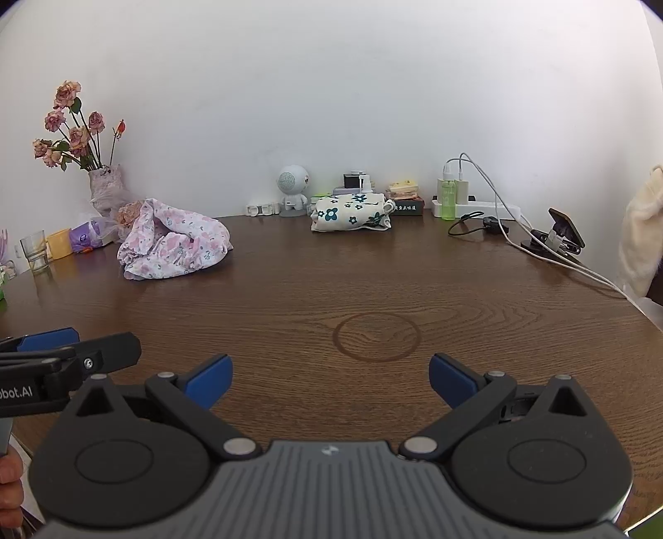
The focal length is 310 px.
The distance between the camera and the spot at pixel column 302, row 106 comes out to 72.6 cm.
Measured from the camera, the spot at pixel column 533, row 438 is 4.9 cm away.
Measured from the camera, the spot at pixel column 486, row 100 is 63.1 cm away.
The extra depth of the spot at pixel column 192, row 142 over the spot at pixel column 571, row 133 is 20.2 cm.
